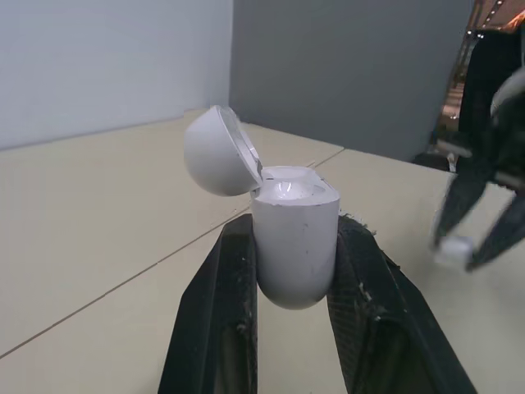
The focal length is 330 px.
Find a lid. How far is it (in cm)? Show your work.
Location: (221, 158)
Edges: (198, 118), (240, 194)
Apparent size = sqrt((240 - 198)**2 + (194 - 118)**2) = 87 px
True size ~ 2.0 cm
Depth = focal length * true size / apparent size = 330 * 2.0 / 87 = 7.6 cm
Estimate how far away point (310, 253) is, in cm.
7.1
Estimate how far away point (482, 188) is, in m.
0.16
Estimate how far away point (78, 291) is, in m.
0.24
